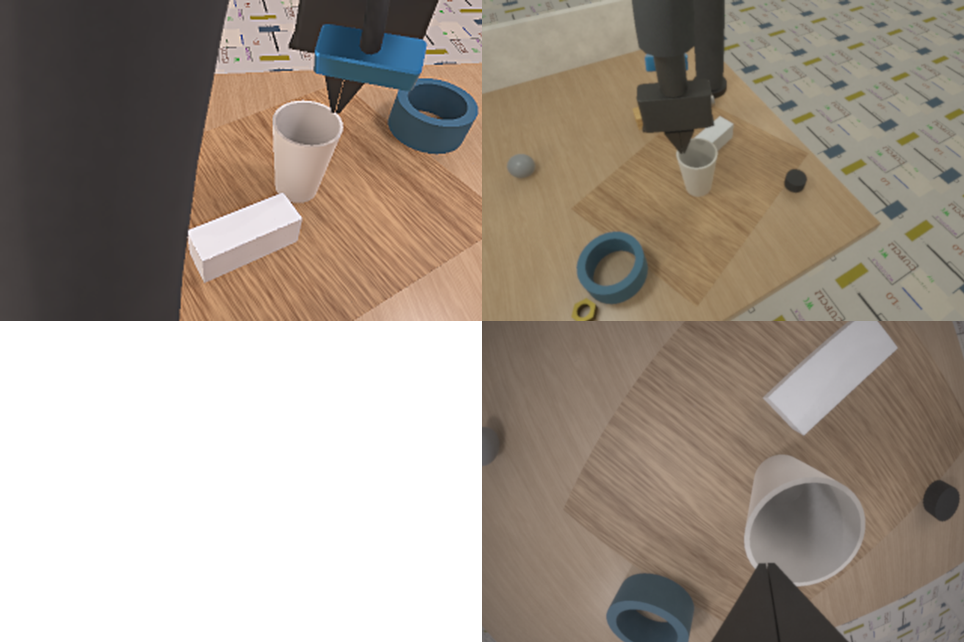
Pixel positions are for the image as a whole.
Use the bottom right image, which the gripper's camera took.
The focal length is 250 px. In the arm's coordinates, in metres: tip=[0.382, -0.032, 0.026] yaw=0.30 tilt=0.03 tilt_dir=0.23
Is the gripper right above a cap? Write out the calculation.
Cap: at (941, 500)
Where the gripper would land: (757, 507)
Offset right in the image ≈ 0.206 m
Offset up in the image ≈ -0.003 m
Image right, in the arm's axes = (cos(yaw), sin(yaw)) = (cos(0.30), sin(0.30)) = (0.955, 0.296)
Image up, in the arm's axes = (-sin(yaw), cos(yaw)) = (-0.296, 0.955)
Move = offset right * image right + offset up * image up = 0.206 * (0.955, 0.296) + (-0.003) * (-0.296, 0.955) = (0.198, 0.058) m
Target = tip + move = (0.382, -0.032) + (0.198, 0.058) = (0.580, 0.026) m
Length of the move = sqrt(0.198^2 + 0.058^2) = 0.206 m
Lined up (within 0.02 m)? 0.206 >= 0.02, so no
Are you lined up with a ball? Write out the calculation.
Ball: at (484, 446)
Where the gripper would land: (757, 507)
Offset right in the image ≈ -0.300 m
Offset up in the image ≈ 0.079 m
Image right, in the arm's axes = (cos(yaw), sin(yaw)) = (cos(0.30), sin(0.30)) = (0.955, 0.296)
Image up, in the arm's axes = (-sin(yaw), cos(yaw)) = (-0.296, 0.955)
Move = offset right * image right + offset up * image up = -0.300 * (0.955, 0.296) + 0.079 * (-0.296, 0.955) = (-0.310, -0.013) m
Target = tip + move = (0.382, -0.032) + (-0.310, -0.013) = (0.072, -0.045) m
Length of the move = sqrt((-0.310)^2 + (-0.013)^2) = 0.310 m
Lined up (within 0.02 m)? 0.310 >= 0.02, so no
